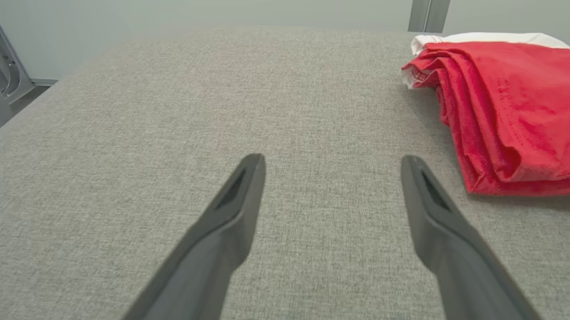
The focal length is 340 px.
Prompt: Depth of the spot at pixel (542, 272) from the viewer? Use a full sentence.
Response: From the viewpoint of this photo, the spot at pixel (542, 272) is 156 mm away.

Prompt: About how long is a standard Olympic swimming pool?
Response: A standard Olympic swimming pool is 50 metres long.

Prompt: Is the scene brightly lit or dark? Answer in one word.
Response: Bright

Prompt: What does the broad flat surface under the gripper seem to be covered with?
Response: Woven fabric

Prompt: how far away is the garment at (560, 117) from the camera in this shot
Use a full sentence.
Response: In camera coordinates, the garment at (560, 117) has a depth of 164 mm.

Prompt: The spot at pixel (289, 46) is how far from the camera? Use a full sentence.
Response: From the lens, the spot at pixel (289, 46) is about 356 mm away.

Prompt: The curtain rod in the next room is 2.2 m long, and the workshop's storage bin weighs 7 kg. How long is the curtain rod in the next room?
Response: 2.2 m

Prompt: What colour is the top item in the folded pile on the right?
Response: Red

Prompt: Which of these is closer to the viewer: the spot at pixel (324, 158) or the spot at pixel (79, 140)? Use a full sentence.
Response: Of the two, the spot at pixel (324, 158) and the spot at pixel (79, 140), the one nearest the camera is the spot at pixel (324, 158).

